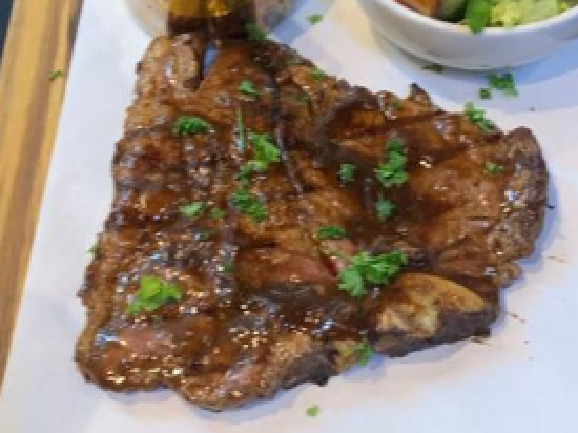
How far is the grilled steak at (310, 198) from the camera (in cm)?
38.1
